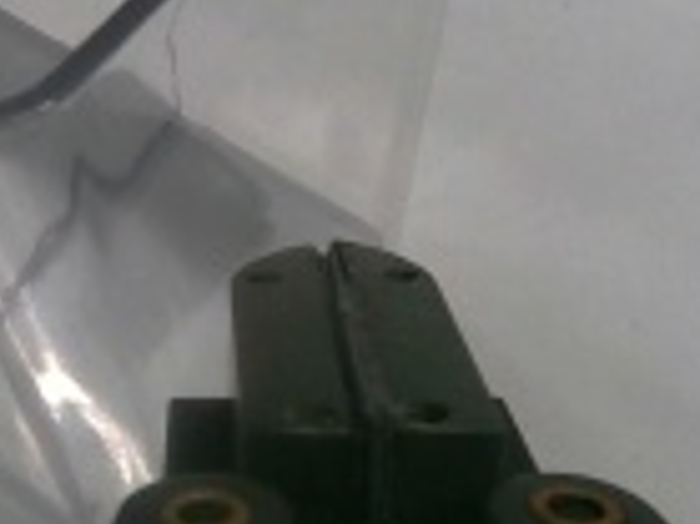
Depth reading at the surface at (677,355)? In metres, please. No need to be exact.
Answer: 0.15 metres.
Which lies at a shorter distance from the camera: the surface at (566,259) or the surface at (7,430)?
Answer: The surface at (7,430).
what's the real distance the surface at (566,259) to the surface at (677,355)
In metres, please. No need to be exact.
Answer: 0.02 metres.
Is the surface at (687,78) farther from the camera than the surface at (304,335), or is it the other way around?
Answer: The surface at (687,78).
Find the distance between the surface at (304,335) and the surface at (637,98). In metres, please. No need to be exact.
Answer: 0.10 metres.
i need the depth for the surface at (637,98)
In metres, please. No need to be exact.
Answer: 0.17 metres.
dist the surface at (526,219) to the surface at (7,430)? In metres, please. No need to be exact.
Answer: 0.08 metres.
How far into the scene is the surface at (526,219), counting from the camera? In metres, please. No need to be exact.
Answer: 0.16 metres.
